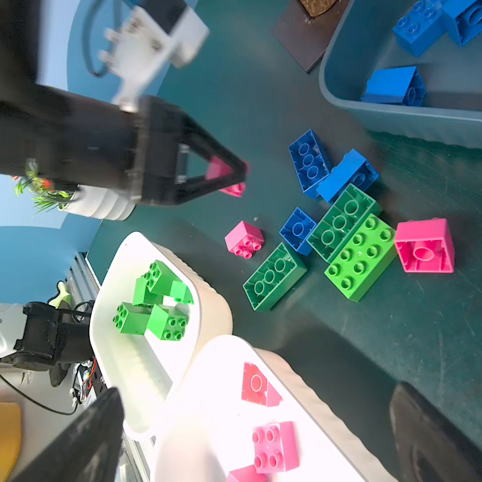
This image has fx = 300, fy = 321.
If the image is rotated 180 degrees, which side of the blue brick at (x=481, y=3) does the long green lego at (x=353, y=205) end up on: left or right?
Answer: right
Facing the camera, which way do I nudge the blue brick at (x=481, y=3) so it gets nearer the long green lego at (x=353, y=205), my left or right?
Answer: right
